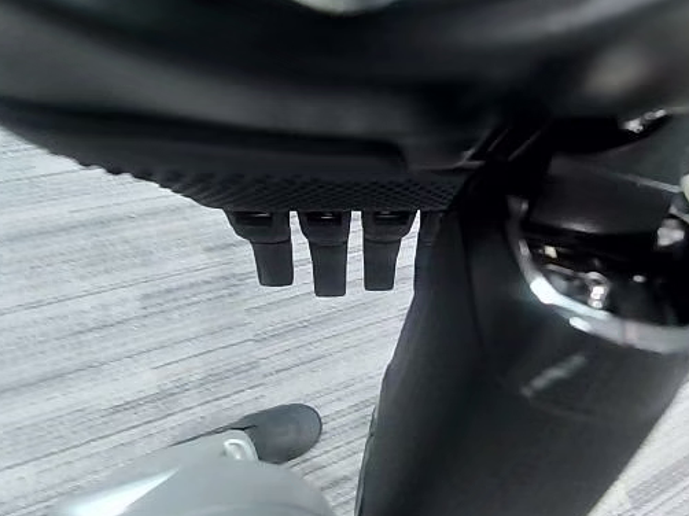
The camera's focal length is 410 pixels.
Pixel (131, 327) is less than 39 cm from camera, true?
no

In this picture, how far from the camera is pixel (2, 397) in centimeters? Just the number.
53.1

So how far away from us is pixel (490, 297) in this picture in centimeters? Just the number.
5.9

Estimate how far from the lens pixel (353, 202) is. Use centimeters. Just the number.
8.7

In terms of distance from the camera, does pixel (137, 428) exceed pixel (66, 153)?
yes

